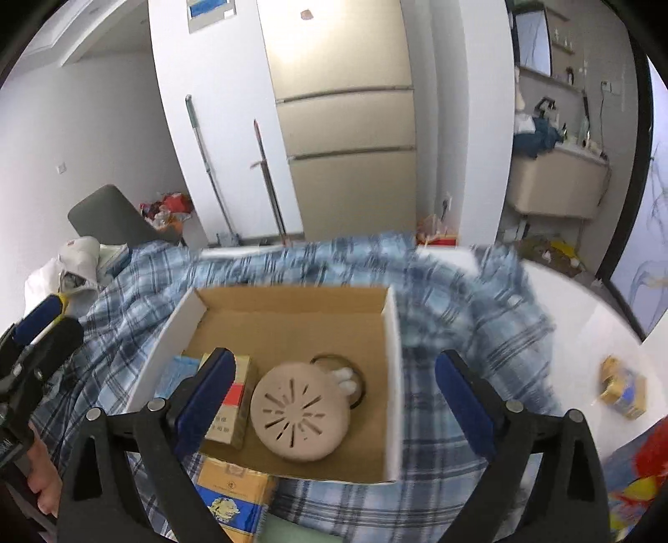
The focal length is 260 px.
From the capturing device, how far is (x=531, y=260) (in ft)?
4.30

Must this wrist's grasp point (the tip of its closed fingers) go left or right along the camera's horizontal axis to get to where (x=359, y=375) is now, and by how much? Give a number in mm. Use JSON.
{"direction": "right", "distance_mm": 23}

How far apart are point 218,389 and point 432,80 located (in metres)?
1.59

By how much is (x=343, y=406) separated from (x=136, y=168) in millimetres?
3252

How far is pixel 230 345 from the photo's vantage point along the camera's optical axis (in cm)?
26.4

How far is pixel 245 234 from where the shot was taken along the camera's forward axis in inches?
71.33

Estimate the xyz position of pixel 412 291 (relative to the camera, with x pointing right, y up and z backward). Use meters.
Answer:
(0.090, -0.014, -0.283)

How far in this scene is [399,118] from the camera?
2.623ft

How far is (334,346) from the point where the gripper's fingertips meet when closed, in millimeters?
125

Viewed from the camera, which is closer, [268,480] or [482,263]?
[268,480]

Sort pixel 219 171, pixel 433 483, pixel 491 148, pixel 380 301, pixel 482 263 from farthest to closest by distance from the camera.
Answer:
pixel 219 171
pixel 491 148
pixel 482 263
pixel 380 301
pixel 433 483

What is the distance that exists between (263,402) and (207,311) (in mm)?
175

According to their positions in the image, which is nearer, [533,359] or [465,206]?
[533,359]

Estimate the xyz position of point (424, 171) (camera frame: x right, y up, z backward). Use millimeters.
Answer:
(561, 655, -1405)

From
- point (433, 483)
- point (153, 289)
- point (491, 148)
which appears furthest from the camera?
point (491, 148)

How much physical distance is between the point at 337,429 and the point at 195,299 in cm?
23.1

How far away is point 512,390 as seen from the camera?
0.15m

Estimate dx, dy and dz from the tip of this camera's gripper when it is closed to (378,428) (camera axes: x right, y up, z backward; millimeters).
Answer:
(36, -86, -54)

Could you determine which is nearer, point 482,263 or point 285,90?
point 482,263

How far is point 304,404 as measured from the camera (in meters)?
0.17

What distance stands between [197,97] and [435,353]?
1.77 m

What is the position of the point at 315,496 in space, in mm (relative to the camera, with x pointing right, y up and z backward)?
(-13, -166, -143)

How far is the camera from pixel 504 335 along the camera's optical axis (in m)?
0.18

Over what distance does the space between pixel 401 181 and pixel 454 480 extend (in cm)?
101.4

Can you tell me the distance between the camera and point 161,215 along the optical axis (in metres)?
2.21

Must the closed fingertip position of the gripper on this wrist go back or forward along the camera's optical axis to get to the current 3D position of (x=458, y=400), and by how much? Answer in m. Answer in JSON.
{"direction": "back", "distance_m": 0.049}

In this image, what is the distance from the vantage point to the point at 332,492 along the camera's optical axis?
0.477ft
